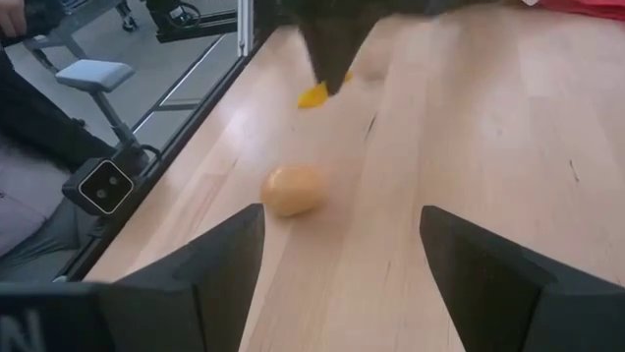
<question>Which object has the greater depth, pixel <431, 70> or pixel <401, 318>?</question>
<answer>Pixel <431, 70></answer>
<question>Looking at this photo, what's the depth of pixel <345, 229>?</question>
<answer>25.9 centimeters</answer>
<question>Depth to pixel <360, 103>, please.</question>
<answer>36.9 centimeters</answer>
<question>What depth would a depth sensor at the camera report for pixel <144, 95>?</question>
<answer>257.5 centimeters</answer>
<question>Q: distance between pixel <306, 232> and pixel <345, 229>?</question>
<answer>3.3 centimeters</answer>
